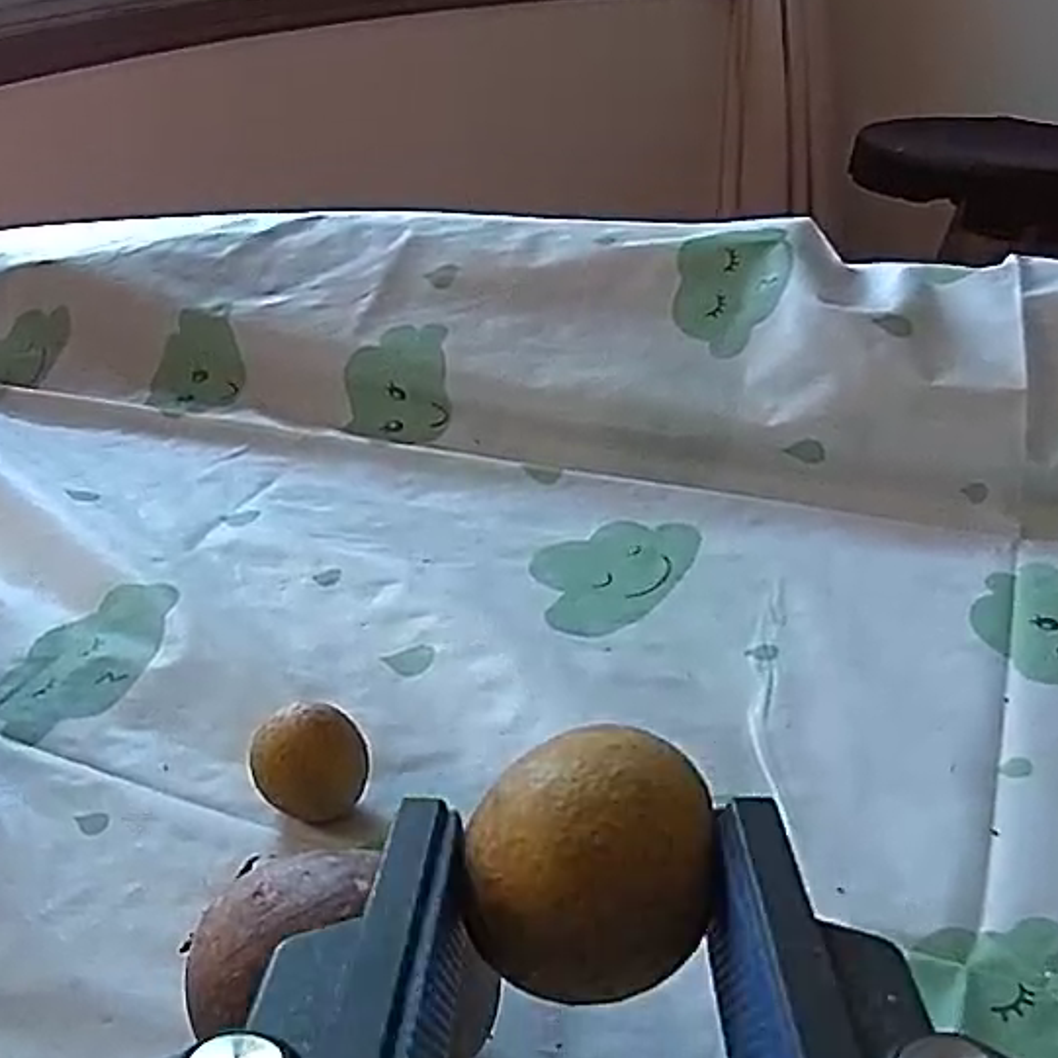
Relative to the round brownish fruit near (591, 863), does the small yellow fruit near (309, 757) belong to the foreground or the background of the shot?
The background.
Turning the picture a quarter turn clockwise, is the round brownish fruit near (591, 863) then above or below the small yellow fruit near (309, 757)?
Below.
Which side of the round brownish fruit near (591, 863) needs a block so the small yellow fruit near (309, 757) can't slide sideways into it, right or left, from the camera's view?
Left.
